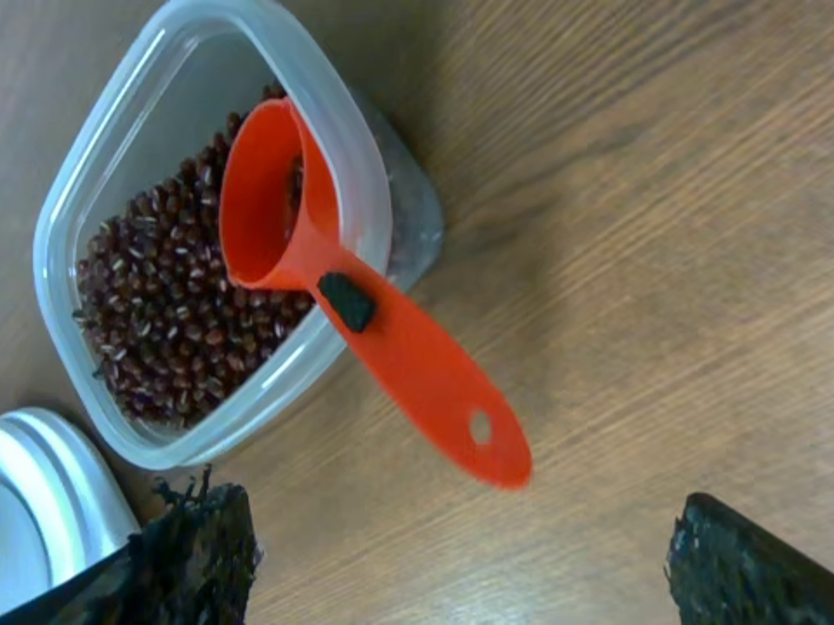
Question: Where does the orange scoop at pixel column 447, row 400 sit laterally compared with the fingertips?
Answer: 5 millimetres to the left

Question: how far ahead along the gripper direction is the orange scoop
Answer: 30 millimetres

